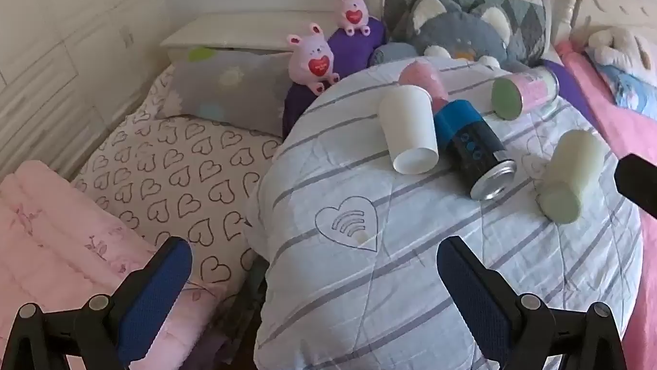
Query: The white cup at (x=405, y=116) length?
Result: The physical length of the white cup at (x=405, y=116) comes to roughly 10.4 centimeters.
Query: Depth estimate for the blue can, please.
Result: From where the picture was taken, the blue can is about 29.2 centimeters away.
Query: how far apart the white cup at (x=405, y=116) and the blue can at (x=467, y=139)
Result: The distance separating the white cup at (x=405, y=116) and the blue can at (x=467, y=139) is roughly 7.4 centimeters.
